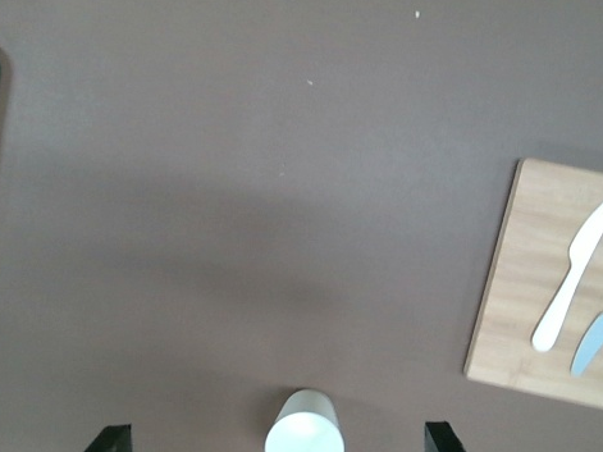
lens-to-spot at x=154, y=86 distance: 53.0 centimeters
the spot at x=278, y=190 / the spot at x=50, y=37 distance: 28.9 centimeters
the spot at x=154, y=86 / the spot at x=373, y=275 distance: 30.6 centimeters
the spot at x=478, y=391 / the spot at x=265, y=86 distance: 39.9 centimeters
